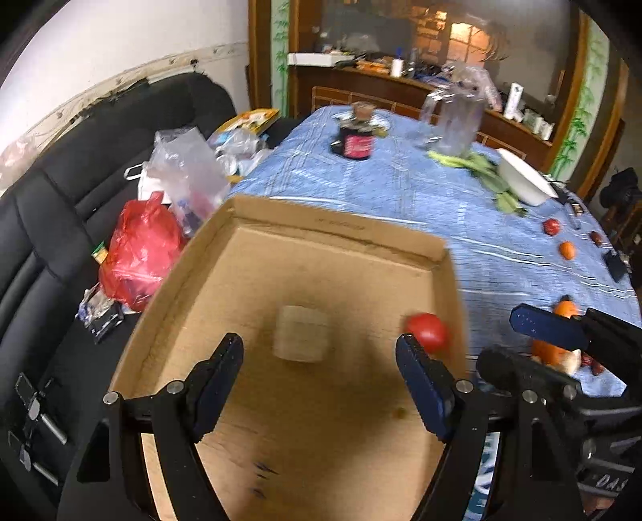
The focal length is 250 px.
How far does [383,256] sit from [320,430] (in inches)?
6.15

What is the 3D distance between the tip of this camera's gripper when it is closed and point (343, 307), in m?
0.062

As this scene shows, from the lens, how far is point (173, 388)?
6.7 centimetres

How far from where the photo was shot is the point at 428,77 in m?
0.742

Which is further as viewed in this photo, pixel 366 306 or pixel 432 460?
pixel 366 306

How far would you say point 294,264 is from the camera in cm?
21.0

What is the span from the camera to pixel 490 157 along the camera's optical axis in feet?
1.395

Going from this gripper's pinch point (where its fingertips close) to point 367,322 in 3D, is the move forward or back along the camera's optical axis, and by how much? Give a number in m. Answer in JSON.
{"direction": "forward", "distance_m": 0.052}

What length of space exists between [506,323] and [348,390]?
170 mm

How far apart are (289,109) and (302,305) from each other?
123.3cm

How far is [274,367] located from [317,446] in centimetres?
6.0

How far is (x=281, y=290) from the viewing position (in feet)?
0.630

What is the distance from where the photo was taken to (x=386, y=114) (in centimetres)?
50.4

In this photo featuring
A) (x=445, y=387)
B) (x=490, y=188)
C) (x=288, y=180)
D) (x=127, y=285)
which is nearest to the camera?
(x=445, y=387)

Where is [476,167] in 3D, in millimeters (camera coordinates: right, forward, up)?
(288, 361, 190)

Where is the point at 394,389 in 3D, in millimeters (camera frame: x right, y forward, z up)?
(51, 151, -83)

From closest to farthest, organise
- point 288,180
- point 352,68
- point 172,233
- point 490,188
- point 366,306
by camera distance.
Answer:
point 366,306 < point 288,180 < point 490,188 < point 172,233 < point 352,68

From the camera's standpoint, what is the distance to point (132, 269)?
16.27 inches

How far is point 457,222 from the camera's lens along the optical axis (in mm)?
273

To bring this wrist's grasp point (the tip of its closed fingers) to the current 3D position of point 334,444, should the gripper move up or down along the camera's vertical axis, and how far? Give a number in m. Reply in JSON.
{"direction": "down", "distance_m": 0.073}

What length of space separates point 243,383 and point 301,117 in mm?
1250

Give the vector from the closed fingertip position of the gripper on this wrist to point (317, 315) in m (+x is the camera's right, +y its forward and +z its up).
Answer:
(-0.001, 0.019, 0.007)

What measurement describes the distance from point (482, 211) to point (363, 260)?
196mm

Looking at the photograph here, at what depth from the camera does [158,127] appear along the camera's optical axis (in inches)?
26.38

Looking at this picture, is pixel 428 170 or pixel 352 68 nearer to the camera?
pixel 428 170

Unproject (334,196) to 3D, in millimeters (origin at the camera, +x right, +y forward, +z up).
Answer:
(15, 255, 79)
